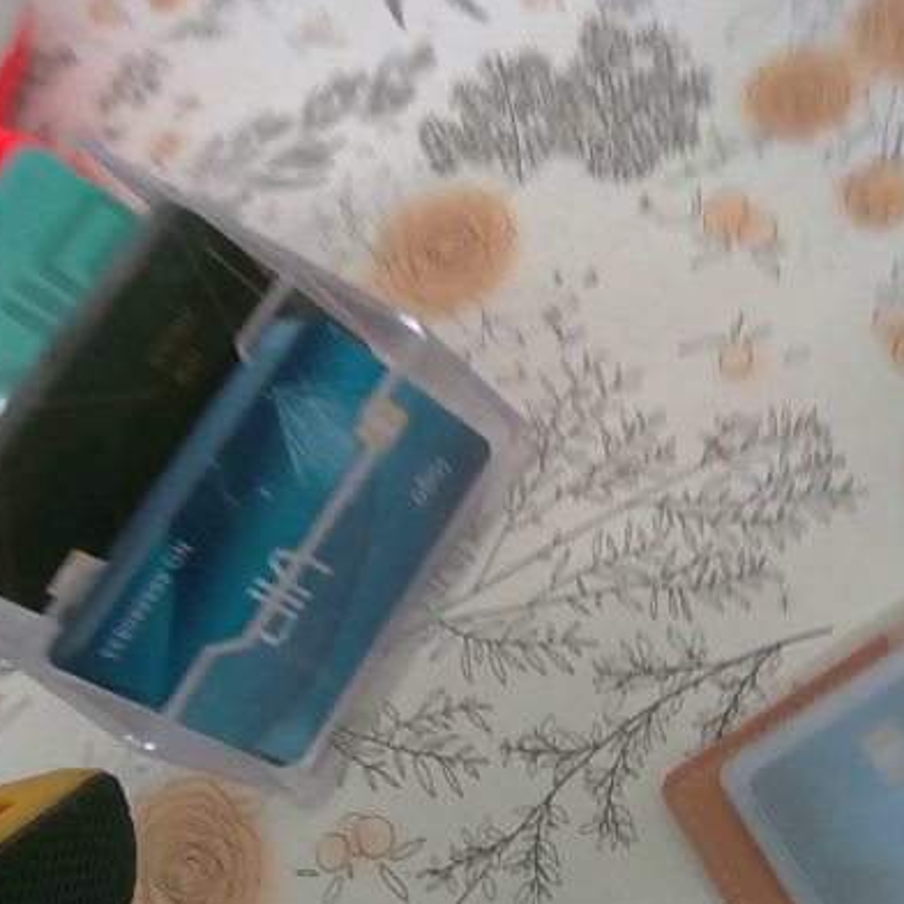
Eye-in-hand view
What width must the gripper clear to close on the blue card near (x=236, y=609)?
about 59 millimetres
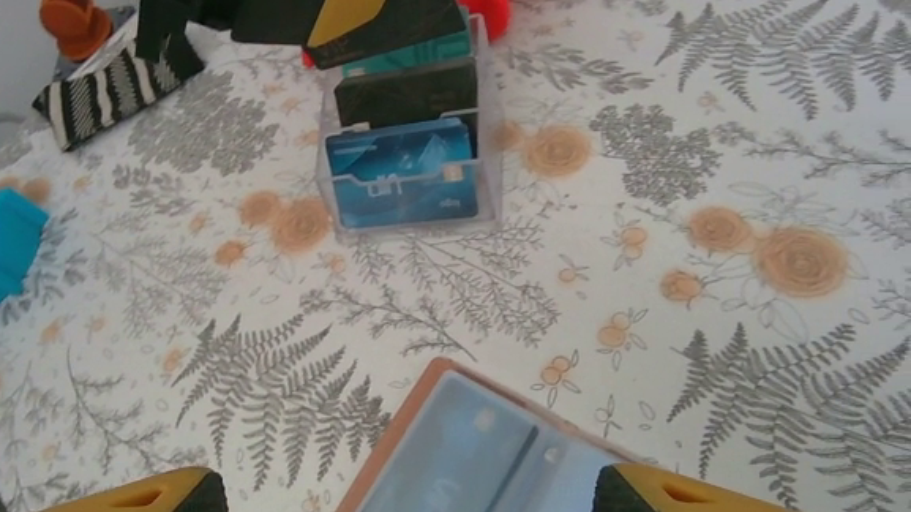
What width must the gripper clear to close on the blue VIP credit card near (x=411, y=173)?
about 59 millimetres
